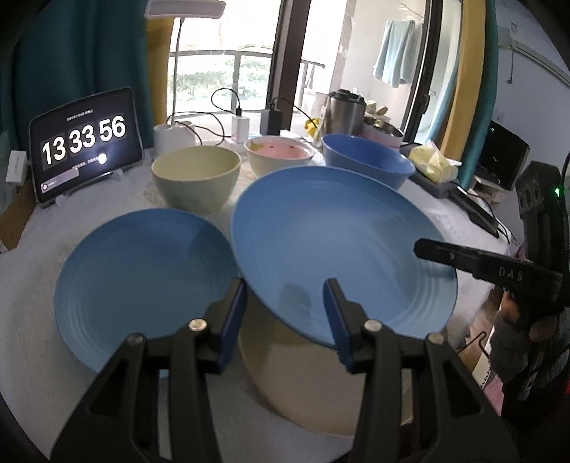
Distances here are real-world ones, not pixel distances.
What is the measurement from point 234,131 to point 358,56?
2363 millimetres

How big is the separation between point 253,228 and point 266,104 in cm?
60.8

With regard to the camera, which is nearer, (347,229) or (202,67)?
(347,229)

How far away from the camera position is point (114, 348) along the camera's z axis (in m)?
0.119

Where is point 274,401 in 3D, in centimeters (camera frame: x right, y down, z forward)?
(-0.7, 12.5, 12.4)

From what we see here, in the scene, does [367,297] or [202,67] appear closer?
[367,297]

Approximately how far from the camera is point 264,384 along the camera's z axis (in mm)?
134

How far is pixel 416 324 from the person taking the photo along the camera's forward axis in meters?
0.124

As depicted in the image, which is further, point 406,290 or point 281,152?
point 281,152

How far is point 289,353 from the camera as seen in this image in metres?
0.157

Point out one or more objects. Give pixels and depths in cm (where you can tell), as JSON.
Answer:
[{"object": "cream plate", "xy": [295, 377], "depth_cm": 14.2}, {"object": "tablet clock", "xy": [83, 144]}, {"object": "blue bowl", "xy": [367, 162]}, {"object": "steel jug", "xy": [345, 110], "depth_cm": 40.0}, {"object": "pale green bowl", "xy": [196, 177]}, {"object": "large blue plate", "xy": [331, 242], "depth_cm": 19.2}]

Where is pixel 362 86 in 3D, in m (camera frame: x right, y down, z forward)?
(0.920, -1.682, 2.037)

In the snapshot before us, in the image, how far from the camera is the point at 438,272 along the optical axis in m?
0.156

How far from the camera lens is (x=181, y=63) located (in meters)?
1.291

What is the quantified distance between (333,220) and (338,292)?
117 mm

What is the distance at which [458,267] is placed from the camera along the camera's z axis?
0.437ft

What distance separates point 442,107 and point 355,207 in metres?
1.269

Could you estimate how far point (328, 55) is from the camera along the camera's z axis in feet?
5.757
